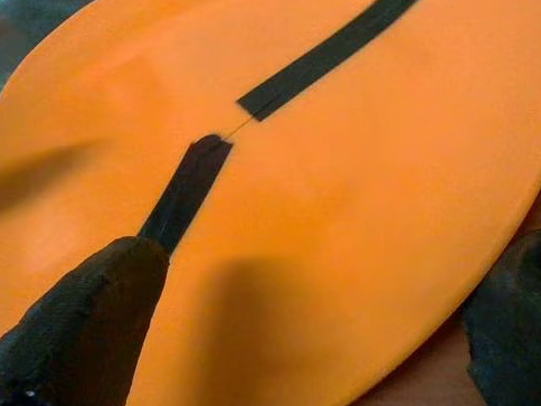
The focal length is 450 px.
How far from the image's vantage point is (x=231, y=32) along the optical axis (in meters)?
0.194

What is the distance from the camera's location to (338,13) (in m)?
0.167

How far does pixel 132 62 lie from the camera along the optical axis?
0.213m

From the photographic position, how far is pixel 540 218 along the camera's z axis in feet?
0.313

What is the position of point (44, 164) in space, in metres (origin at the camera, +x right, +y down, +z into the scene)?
(-0.095, -0.016, 0.189)

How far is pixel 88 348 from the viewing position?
0.221 feet

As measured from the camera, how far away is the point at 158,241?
14.0 centimetres

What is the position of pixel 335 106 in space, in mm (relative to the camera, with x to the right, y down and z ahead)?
(21, -30, 141)

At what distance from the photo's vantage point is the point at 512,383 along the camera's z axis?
0.246ft

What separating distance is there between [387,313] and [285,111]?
8.1 cm

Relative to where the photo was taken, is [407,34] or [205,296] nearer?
[205,296]

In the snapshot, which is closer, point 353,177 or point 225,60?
point 353,177

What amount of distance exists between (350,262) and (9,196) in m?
0.146

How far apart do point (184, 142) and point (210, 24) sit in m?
0.072

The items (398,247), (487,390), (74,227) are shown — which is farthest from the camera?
(74,227)

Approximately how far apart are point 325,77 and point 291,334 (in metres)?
0.089

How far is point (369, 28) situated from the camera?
6.09 inches

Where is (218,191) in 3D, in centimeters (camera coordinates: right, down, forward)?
(-1.6, -0.3, 14.1)

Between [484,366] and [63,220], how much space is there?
14.4 centimetres

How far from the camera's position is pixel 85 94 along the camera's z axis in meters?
0.211

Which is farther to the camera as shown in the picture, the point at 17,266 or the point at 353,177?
the point at 17,266

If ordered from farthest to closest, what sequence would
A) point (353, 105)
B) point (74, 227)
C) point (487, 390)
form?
1. point (74, 227)
2. point (353, 105)
3. point (487, 390)
